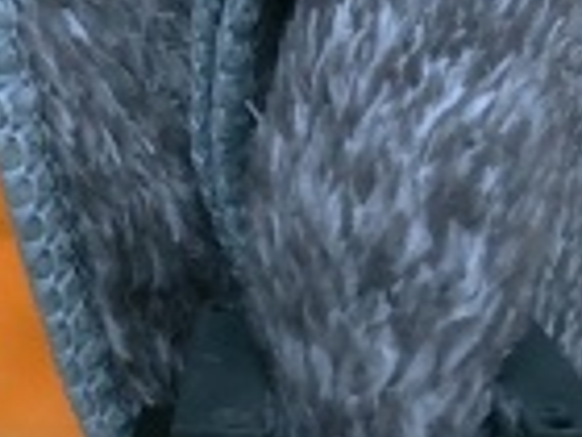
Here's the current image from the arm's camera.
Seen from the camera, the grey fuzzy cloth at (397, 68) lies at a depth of 3.2in.
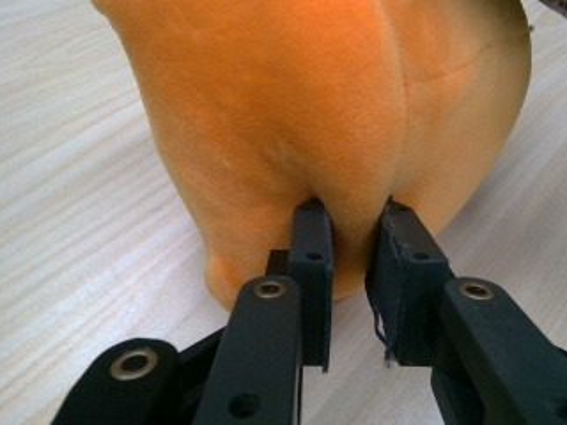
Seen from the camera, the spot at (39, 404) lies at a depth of 5.0in.
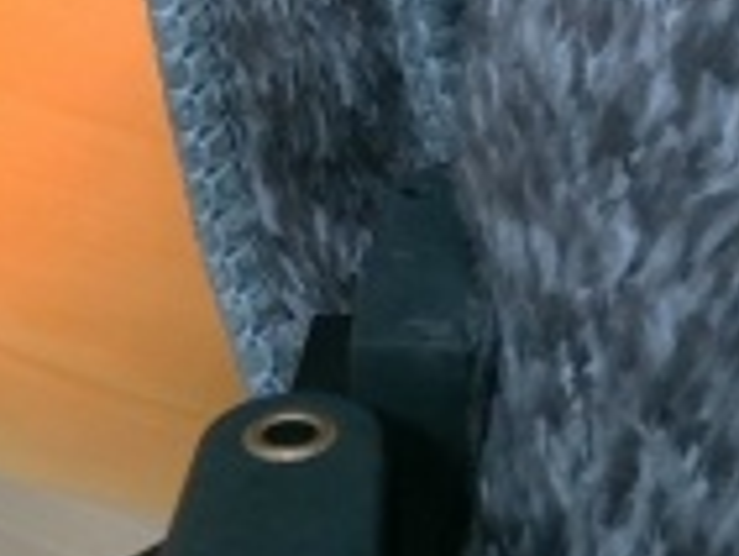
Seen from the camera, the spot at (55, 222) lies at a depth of 4.8in.
